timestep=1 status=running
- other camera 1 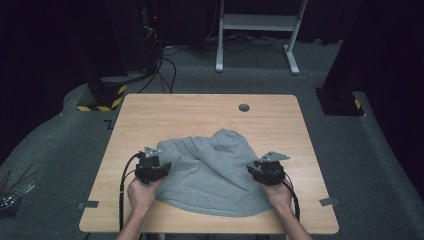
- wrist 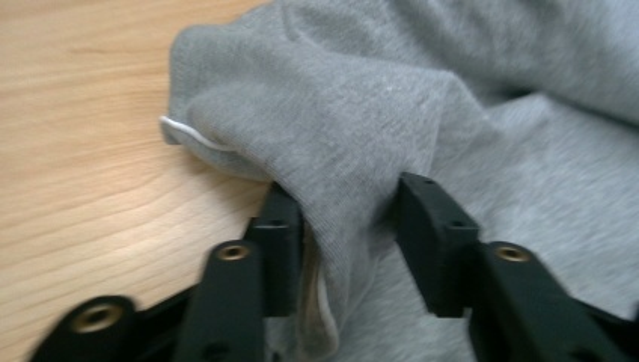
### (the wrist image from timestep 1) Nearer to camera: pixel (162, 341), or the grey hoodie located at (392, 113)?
Pixel (162, 341).

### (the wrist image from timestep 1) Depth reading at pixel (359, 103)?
0.109 m.

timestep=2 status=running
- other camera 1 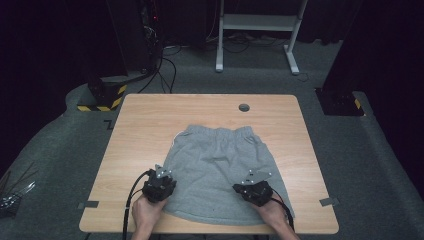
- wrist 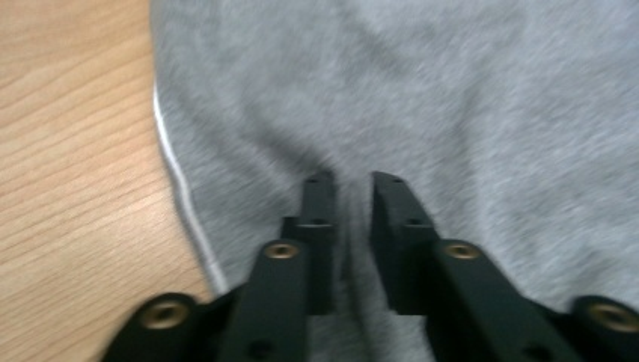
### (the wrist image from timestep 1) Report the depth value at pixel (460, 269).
0.074 m.

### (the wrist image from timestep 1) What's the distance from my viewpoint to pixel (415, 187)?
0.093 m.

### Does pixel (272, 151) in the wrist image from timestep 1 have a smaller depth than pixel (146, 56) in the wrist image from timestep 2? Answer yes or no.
Yes.

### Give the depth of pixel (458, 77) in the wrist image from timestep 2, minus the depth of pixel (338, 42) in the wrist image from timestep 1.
-0.029 m.

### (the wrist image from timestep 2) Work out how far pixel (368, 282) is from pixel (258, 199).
0.041 m.

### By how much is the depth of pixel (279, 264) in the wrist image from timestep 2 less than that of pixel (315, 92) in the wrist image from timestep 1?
0.041 m.

